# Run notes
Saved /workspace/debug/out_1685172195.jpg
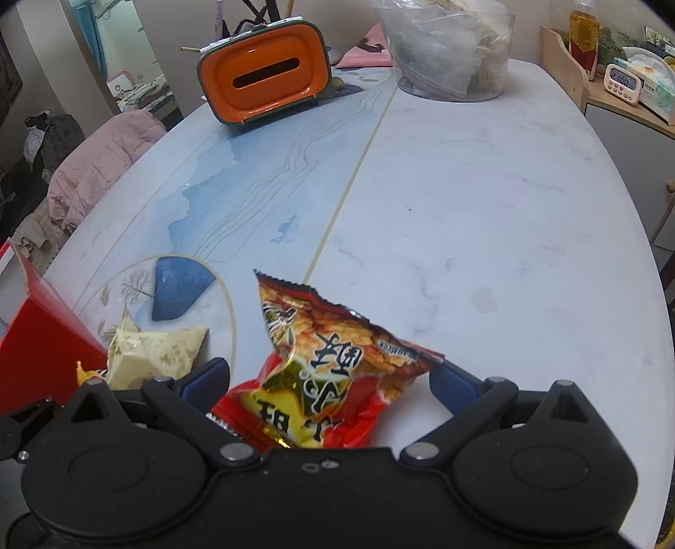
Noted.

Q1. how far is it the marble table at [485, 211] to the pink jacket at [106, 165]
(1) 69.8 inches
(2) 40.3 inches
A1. (2)

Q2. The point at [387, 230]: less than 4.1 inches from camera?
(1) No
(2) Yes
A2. (1)

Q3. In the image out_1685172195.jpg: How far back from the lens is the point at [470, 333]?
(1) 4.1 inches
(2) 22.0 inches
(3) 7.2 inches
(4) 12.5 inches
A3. (3)

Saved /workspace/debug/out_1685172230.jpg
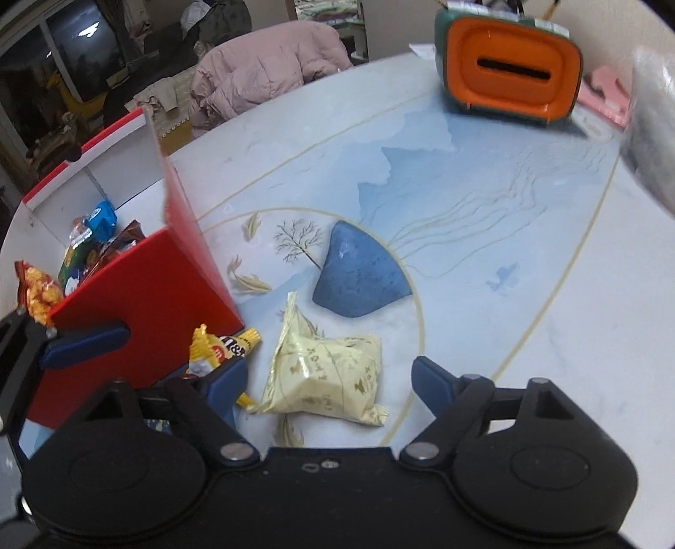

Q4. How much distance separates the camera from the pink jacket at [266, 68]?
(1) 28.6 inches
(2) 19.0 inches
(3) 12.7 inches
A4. (1)

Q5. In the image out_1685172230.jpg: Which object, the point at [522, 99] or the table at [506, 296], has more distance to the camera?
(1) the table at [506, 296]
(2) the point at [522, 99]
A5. (2)

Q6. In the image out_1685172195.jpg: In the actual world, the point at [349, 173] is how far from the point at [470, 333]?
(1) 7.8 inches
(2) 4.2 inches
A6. (1)

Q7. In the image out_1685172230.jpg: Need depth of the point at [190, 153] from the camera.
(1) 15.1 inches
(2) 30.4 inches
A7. (1)

